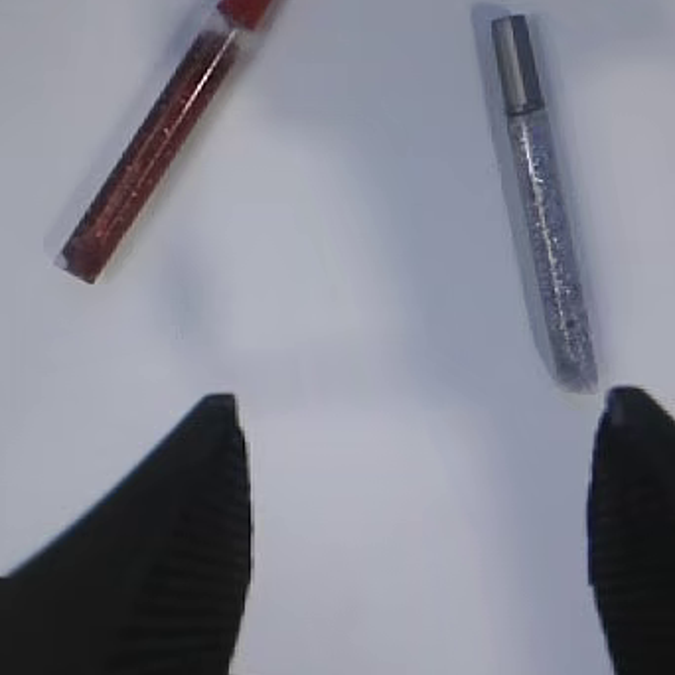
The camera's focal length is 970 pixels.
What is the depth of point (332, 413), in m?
0.332
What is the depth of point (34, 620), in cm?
7.2
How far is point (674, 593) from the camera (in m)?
0.089
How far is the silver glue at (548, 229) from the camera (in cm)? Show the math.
True size ≈ 12.7 cm
Edges: (510, 17), (578, 390)
Size in the image = √((578 − 510)² + (390 − 17)²) = 379 px
Depth = focal length × true size / size in the image = 970 × 12.7 / 379 = 32.5 cm
